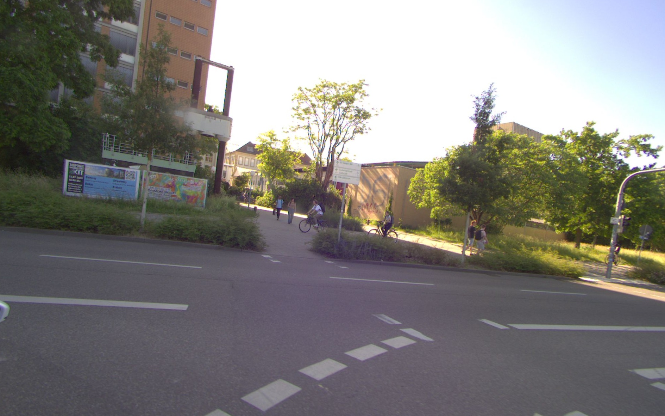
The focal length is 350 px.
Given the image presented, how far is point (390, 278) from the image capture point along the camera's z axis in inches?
380

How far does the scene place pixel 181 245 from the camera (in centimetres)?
1043

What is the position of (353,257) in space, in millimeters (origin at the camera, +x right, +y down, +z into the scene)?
(735, 1660, 12030)

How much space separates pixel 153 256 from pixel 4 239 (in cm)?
333

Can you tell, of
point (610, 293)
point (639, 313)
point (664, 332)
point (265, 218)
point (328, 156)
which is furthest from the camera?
point (328, 156)

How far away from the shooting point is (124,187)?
18597mm

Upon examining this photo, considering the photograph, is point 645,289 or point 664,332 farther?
point 645,289

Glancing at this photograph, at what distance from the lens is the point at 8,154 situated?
23.3 meters

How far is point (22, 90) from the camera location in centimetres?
1764

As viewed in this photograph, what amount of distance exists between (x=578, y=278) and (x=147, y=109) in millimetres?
18685

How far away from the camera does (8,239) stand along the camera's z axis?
322 inches

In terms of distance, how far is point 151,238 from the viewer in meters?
10.6

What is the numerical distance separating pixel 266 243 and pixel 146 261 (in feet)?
14.1

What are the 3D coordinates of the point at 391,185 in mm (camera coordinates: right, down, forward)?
(5677, -2073, 33273)

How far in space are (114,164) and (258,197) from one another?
3250cm

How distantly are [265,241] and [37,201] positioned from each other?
7058 millimetres

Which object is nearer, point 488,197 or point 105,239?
point 105,239

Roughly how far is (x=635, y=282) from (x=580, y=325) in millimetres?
15457

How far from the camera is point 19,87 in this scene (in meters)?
17.6

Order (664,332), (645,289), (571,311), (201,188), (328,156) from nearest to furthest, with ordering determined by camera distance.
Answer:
(664,332), (571,311), (645,289), (201,188), (328,156)

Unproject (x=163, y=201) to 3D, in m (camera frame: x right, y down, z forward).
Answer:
(-8.67, -0.30, 17.95)

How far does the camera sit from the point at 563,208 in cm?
1998

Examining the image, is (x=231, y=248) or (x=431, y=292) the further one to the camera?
(x=231, y=248)
